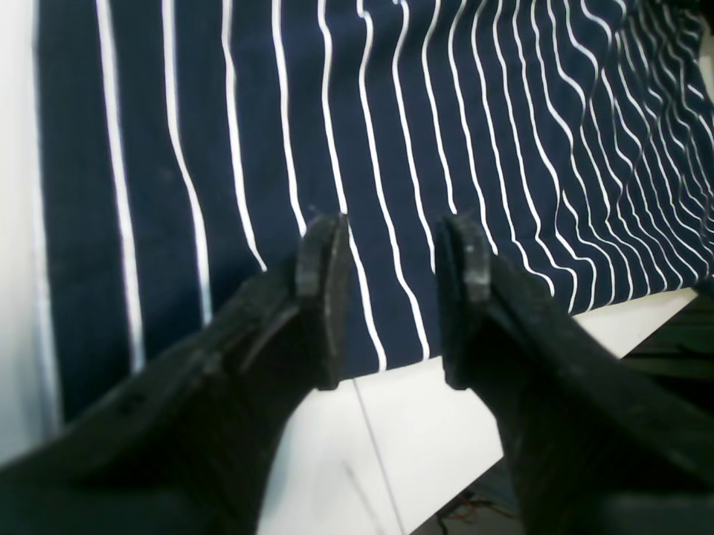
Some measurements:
pixel (335, 449) or pixel (660, 316) nearer camera: pixel (335, 449)
depth reading for pixel (62, 323): 17 centimetres
depth difference (pixel (431, 466) farther than pixel (1, 290)): 6 centimetres
pixel (572, 152) range from camera: 32 centimetres
pixel (149, 46) depth (from camera): 19 centimetres
Distance (pixel (660, 316), pixel (62, 323)): 44 centimetres
